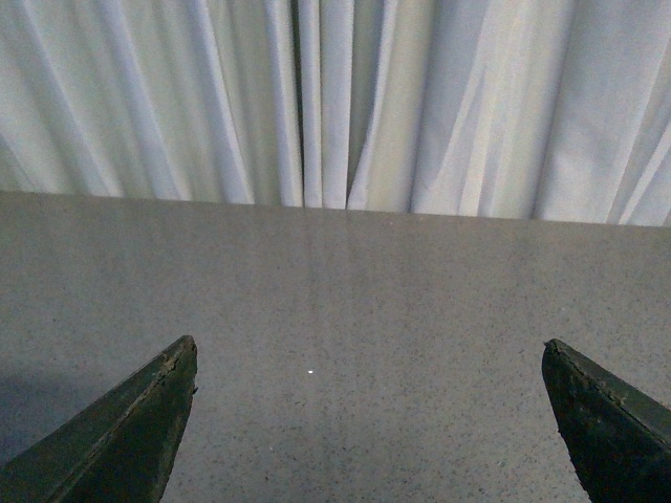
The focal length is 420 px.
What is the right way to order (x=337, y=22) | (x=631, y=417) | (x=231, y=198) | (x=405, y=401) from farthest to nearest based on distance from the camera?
(x=231, y=198)
(x=337, y=22)
(x=405, y=401)
(x=631, y=417)

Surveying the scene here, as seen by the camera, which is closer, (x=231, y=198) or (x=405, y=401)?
(x=405, y=401)

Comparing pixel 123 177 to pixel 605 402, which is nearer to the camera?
pixel 605 402

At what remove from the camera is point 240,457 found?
1.054ft

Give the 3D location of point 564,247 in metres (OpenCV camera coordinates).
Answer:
(0.307, -0.012, 0.556)

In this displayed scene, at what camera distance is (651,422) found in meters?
0.07

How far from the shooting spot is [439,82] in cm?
53.4

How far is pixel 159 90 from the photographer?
65.0cm

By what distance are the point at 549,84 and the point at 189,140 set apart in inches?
21.62

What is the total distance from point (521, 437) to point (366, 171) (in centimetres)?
42.3

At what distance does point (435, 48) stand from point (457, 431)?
443mm

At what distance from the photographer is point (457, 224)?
62.5 centimetres

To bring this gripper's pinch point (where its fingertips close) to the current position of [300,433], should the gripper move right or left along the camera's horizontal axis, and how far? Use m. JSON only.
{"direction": "left", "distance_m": 0.037}

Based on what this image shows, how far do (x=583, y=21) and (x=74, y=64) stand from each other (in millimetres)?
721

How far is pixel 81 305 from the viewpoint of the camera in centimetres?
49.5

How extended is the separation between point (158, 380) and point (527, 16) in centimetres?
57.5

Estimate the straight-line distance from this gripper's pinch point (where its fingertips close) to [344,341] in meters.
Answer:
0.33

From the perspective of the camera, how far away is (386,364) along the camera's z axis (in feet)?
1.30

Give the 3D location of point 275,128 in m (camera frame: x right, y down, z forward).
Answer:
(-0.093, -0.197, 0.639)

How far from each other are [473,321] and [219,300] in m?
0.29

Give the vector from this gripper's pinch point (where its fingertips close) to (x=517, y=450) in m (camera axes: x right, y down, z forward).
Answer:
(0.131, 0.126, 0.217)

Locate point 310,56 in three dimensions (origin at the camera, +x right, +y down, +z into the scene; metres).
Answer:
(-0.033, -0.262, 0.543)

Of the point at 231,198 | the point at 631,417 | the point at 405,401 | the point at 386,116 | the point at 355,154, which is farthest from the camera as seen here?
the point at 231,198

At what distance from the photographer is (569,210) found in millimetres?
598

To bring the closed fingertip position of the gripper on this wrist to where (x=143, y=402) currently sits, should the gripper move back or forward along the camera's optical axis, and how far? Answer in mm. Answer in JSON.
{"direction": "back", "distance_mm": 25}

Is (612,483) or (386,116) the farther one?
(386,116)

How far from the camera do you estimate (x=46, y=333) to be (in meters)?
0.45
